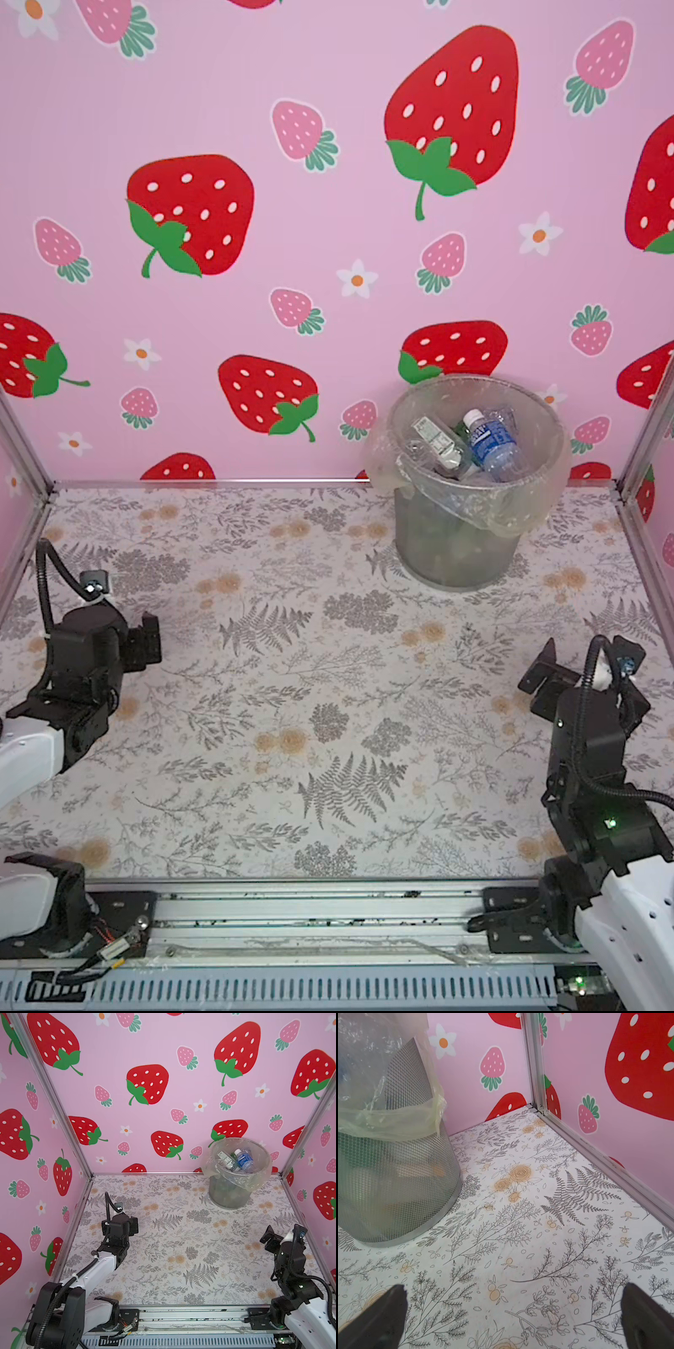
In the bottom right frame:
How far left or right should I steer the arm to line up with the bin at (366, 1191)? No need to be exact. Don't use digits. left nineteen centimetres
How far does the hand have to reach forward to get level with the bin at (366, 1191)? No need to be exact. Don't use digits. seventeen centimetres
